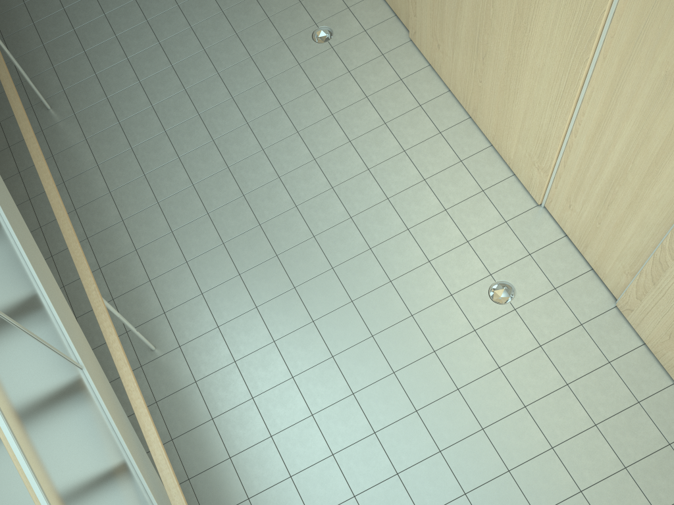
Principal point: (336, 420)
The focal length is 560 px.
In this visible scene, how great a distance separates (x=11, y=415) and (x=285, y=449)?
79.6 inches

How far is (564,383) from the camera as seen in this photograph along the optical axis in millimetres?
3760

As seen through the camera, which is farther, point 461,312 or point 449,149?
point 449,149

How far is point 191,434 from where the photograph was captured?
13.1 feet

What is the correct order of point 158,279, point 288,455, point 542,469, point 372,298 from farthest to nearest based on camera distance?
point 158,279 → point 372,298 → point 288,455 → point 542,469

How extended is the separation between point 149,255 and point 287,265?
1138mm

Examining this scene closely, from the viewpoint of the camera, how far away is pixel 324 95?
15.4 feet

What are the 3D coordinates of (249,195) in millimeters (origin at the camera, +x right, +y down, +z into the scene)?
(-707, -1805, 4498)

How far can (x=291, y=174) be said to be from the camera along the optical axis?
4.51m

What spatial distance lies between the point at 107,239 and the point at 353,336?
222 centimetres

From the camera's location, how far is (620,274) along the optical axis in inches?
146

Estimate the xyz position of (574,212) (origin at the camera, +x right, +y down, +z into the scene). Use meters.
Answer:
(1.63, -1.43, 3.83)

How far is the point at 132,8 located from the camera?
17.3 feet

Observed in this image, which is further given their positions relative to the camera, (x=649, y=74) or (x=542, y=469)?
(x=542, y=469)

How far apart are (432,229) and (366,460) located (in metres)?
1.84

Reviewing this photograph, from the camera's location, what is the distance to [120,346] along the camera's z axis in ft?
10.7

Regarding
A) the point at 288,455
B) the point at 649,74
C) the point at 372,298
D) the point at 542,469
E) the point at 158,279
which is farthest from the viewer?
the point at 158,279

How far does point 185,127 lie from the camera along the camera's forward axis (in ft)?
15.7

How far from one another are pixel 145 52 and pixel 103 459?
171 inches

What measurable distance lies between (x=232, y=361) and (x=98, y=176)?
7.09 feet

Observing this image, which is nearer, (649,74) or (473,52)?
(649,74)

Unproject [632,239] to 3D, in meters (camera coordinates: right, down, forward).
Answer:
(1.80, -1.11, 3.42)

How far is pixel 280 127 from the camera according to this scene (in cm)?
465
